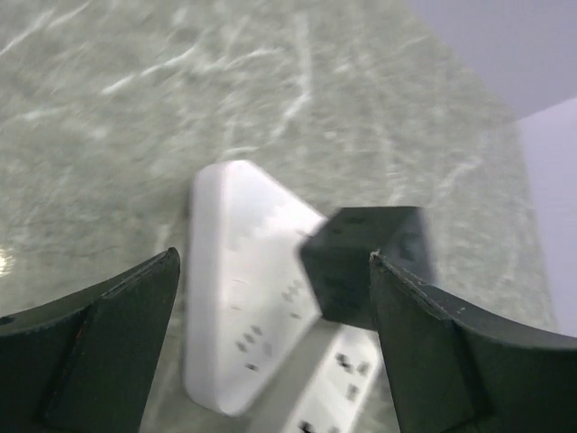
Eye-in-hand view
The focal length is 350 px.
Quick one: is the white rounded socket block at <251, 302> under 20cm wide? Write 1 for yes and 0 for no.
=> 1
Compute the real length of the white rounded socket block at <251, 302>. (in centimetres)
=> It's about 13.0cm long.
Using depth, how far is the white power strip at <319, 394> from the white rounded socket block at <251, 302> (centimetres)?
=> It's about 8.0cm.
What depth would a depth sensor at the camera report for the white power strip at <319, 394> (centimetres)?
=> It's roughly 21.9cm from the lens.
